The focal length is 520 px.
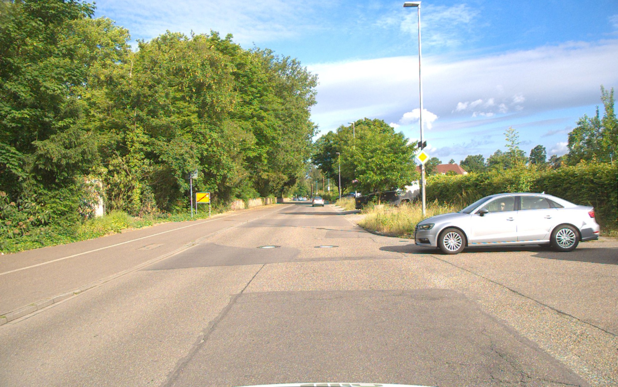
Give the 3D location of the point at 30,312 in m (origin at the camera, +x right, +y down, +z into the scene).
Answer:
(-4.21, 1.73, 7.70)

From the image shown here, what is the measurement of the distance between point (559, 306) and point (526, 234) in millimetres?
6265

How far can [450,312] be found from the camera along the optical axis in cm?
628

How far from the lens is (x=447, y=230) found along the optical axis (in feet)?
41.3

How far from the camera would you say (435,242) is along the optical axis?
1270cm

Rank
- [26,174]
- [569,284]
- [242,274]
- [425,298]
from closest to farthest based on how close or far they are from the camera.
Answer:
[425,298] → [569,284] → [242,274] → [26,174]

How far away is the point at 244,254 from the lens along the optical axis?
1412cm

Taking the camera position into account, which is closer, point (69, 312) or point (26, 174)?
point (69, 312)

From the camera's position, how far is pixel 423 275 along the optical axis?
9.08m

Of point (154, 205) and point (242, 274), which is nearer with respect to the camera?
point (242, 274)

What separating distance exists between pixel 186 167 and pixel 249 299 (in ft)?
87.2

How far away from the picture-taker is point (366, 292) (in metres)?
7.72

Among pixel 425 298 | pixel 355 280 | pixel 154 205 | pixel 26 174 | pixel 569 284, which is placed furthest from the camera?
pixel 154 205

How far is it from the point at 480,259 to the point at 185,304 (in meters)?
6.64

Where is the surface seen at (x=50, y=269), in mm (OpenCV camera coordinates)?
(-5990, 1702, 11800)

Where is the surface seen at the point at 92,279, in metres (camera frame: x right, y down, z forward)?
(-4.59, 1.75, 10.78)

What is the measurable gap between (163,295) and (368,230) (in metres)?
15.3

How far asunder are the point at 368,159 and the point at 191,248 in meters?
23.7

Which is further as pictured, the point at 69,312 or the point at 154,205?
the point at 154,205

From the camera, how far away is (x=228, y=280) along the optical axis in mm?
9326

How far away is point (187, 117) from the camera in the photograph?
39831 mm

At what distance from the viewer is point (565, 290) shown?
7.42m

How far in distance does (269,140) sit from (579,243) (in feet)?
149
